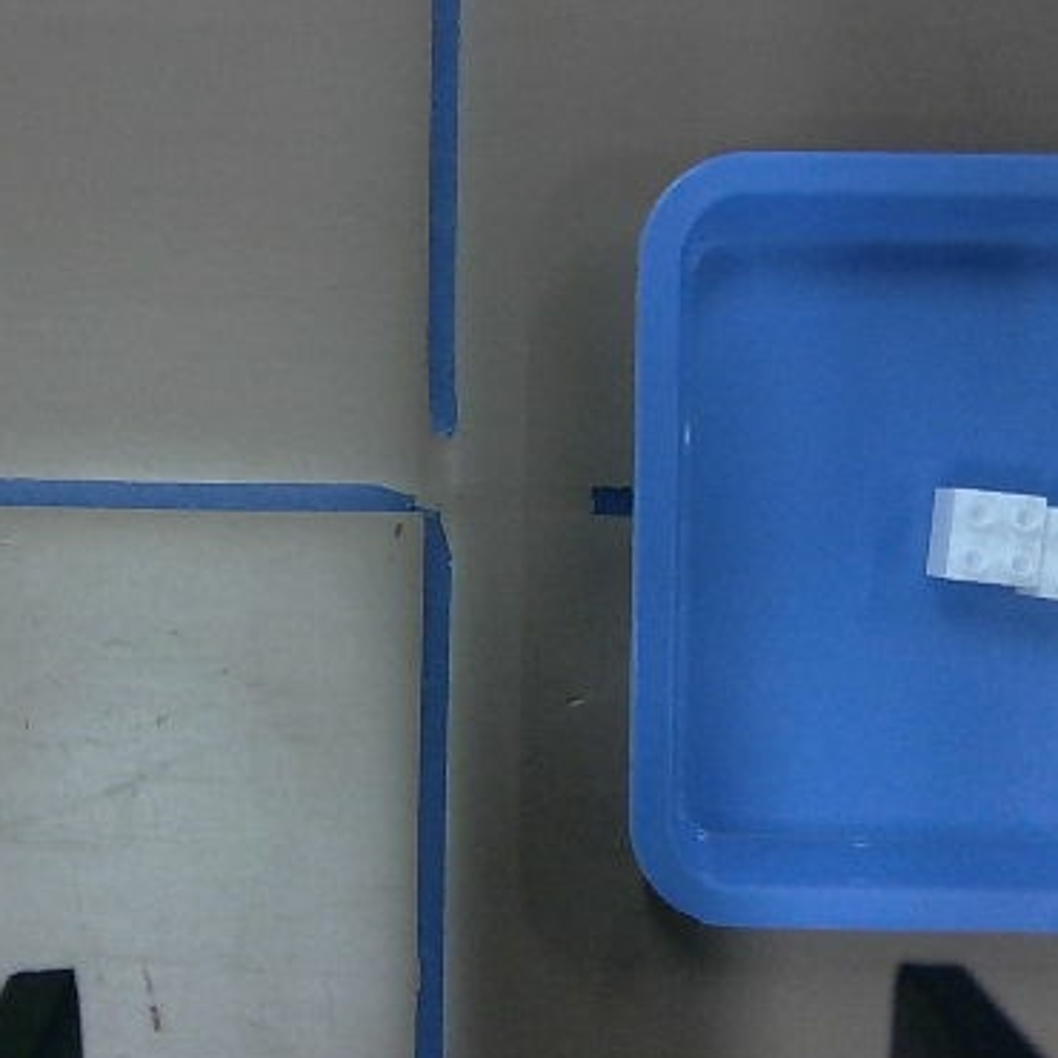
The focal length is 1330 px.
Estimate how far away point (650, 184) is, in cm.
48.3
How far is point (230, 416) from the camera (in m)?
0.489
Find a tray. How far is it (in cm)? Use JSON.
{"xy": [876, 744], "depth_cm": 48.5}
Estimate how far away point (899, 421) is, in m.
0.481
